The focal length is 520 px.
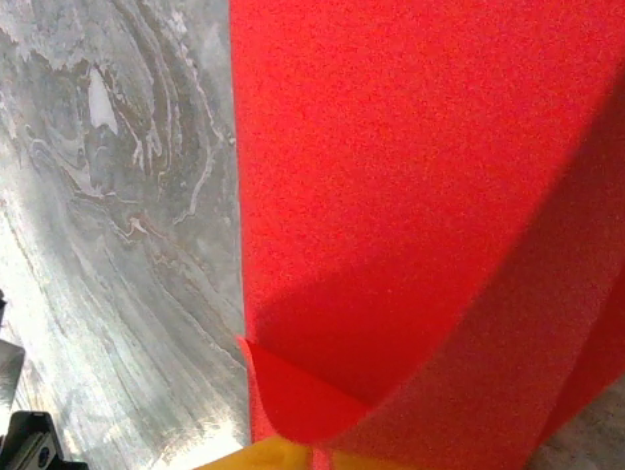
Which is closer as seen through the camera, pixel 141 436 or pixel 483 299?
pixel 483 299

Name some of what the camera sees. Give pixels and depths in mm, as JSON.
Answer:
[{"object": "paper", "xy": [449, 175], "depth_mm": 64}]

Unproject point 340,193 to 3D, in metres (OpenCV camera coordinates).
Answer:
(0.004, -0.006, 0.079)

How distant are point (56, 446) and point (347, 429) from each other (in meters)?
0.13

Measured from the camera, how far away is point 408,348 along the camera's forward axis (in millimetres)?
75

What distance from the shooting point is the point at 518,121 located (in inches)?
2.20

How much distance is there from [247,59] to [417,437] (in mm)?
66

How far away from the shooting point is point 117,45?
0.14m

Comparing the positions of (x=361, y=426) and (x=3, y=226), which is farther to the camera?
(x=3, y=226)

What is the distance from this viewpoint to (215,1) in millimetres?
96

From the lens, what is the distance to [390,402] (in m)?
0.07

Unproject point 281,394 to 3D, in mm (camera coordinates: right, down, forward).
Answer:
(-5, 29, 91)

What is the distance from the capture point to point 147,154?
0.14m

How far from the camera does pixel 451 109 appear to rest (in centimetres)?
6.2

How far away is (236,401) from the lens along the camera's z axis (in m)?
0.13

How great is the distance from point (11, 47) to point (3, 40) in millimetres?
12

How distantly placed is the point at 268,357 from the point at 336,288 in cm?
2.7

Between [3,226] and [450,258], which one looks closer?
[450,258]
